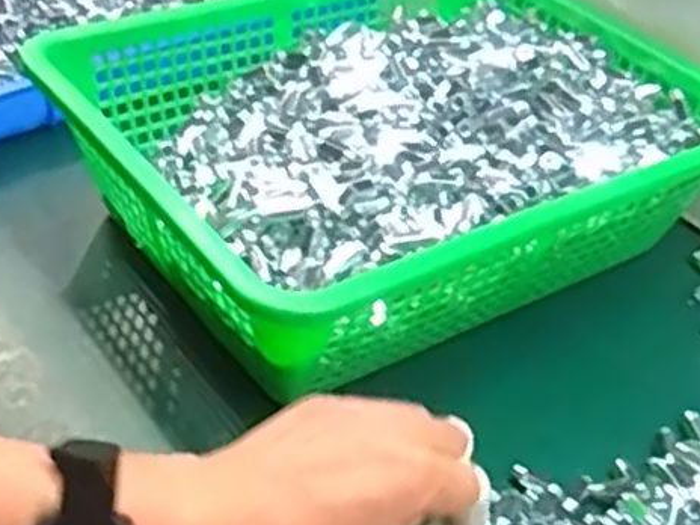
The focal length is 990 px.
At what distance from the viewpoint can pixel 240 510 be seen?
362mm

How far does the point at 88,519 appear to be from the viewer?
1.131ft

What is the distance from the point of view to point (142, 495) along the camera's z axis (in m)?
0.356

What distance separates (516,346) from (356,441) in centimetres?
26.4

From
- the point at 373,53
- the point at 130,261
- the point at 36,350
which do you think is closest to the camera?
the point at 36,350

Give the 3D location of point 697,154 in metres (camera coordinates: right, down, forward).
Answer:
(0.203, -0.062, 0.596)

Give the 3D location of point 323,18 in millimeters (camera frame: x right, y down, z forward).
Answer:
(-20, -176, 739)

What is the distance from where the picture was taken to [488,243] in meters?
0.514

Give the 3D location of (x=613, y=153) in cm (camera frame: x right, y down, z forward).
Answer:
(16.4, -6.7, 63.5)

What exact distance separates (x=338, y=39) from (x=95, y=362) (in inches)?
12.11

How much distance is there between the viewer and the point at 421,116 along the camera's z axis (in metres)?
0.659

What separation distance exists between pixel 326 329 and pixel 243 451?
0.107 meters

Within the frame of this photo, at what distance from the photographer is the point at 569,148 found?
63.4cm

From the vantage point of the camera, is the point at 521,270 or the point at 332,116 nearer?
the point at 521,270

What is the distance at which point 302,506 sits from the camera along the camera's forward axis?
36.9 centimetres

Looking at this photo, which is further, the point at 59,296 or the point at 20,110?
the point at 20,110

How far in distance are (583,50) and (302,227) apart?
0.284 meters

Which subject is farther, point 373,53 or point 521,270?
point 373,53

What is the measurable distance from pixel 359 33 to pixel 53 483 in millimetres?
472

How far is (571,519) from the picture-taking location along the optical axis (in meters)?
0.498

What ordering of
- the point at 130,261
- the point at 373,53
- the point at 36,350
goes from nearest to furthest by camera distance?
the point at 36,350, the point at 130,261, the point at 373,53

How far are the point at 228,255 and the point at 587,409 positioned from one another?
0.260 metres

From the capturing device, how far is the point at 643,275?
0.685 metres
